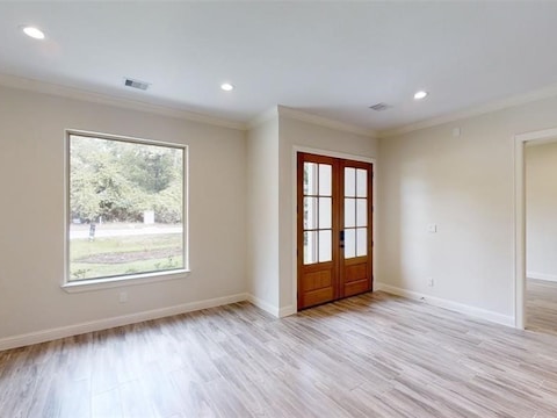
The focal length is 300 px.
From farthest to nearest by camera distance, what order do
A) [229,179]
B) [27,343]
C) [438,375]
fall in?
1. [229,179]
2. [27,343]
3. [438,375]

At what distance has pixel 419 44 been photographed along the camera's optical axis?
2.45 metres

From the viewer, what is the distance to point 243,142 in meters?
4.71

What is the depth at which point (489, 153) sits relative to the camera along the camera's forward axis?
3.85 meters

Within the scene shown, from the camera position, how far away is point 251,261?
4.65 m

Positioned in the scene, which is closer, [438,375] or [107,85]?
[438,375]

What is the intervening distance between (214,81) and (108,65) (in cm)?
100

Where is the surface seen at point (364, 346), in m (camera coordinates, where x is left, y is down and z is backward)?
(-0.92, 1.45, -3.11)

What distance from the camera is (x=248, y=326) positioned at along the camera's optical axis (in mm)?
3657

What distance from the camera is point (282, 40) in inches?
94.7

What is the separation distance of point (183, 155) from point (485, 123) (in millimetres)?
4131

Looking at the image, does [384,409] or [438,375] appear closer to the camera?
[384,409]

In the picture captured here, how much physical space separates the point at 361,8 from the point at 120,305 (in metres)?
4.01

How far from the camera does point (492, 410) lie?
2.09 m

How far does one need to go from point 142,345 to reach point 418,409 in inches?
105

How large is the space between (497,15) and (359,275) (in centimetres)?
383

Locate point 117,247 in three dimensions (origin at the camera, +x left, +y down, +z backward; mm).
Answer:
(2054, 498, -3826)

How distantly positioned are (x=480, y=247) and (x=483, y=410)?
240cm

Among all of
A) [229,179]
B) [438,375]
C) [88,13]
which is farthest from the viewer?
[229,179]

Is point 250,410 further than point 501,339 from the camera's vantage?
No

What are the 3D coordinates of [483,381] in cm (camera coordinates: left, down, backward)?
(-171, 144, -244)

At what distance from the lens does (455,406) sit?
2137 millimetres

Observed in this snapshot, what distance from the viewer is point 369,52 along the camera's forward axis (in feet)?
8.49
